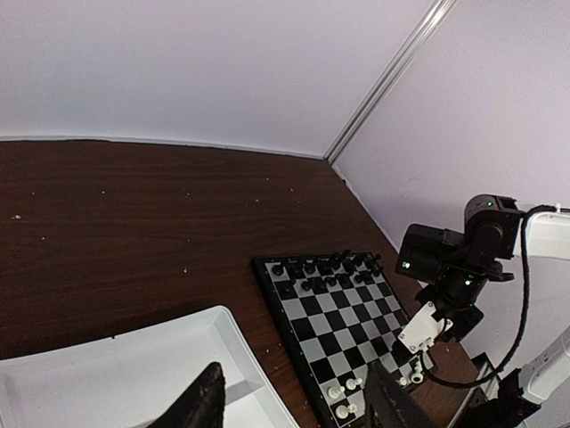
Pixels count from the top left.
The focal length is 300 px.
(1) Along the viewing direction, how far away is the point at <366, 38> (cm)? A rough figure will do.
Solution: 61 cm
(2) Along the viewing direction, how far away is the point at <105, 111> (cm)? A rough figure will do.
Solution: 44 cm
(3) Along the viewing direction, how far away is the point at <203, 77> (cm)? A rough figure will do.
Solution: 51 cm
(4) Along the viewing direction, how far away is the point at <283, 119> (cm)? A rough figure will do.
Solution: 70 cm
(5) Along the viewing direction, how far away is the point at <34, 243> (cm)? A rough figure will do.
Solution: 28 cm
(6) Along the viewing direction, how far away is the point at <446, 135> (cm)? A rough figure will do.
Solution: 65 cm
